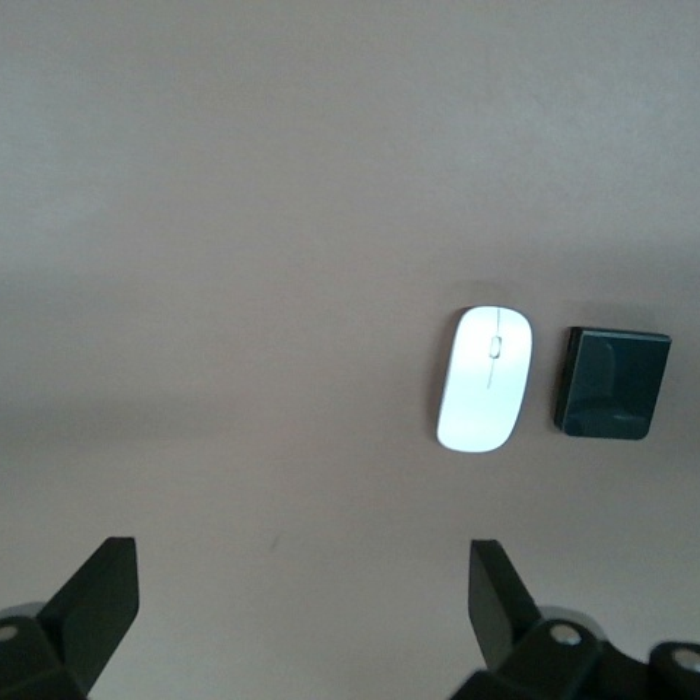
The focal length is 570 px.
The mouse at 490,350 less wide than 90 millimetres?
Yes

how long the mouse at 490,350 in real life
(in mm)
110 millimetres or so.

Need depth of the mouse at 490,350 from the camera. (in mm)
399 millimetres, roughly.

